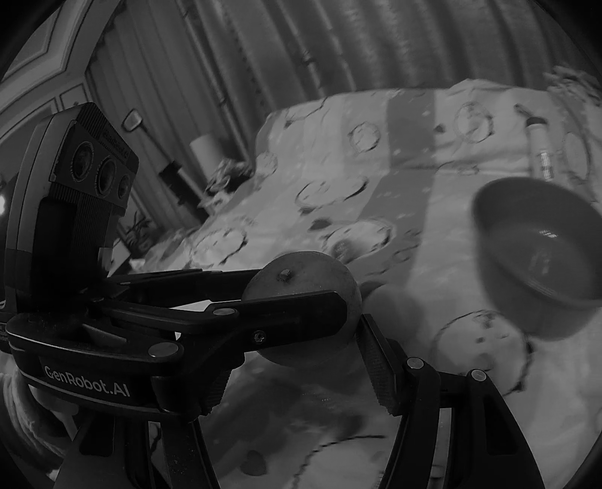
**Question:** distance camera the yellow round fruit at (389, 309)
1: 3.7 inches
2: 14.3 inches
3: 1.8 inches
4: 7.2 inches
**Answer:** 4

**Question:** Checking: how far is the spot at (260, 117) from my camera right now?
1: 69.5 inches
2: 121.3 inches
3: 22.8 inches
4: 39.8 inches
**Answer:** 4

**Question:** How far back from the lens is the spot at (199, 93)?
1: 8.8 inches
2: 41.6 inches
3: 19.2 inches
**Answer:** 2

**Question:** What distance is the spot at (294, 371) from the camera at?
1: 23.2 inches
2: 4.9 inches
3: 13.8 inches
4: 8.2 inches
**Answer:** 4

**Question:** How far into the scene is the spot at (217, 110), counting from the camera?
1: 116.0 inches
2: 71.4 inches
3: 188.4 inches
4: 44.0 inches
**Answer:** 4

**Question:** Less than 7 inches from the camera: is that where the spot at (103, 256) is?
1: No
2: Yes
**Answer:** 2

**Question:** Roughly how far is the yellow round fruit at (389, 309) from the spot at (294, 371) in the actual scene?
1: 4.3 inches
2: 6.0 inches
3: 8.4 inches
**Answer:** 1

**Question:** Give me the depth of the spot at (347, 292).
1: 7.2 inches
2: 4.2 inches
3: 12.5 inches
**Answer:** 2

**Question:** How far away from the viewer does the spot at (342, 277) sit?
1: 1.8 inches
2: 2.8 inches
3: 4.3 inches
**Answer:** 3

